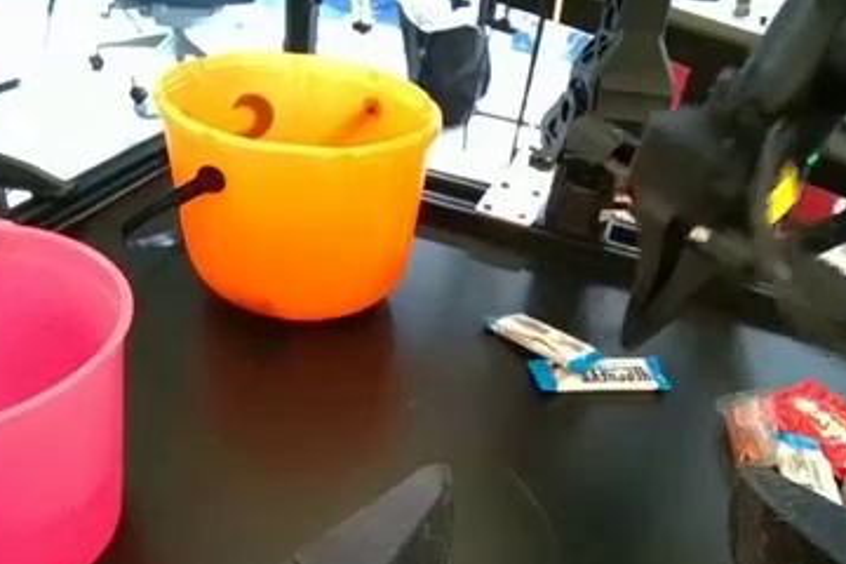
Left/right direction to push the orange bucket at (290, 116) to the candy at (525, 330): right.
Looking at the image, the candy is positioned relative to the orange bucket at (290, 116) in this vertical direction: down.
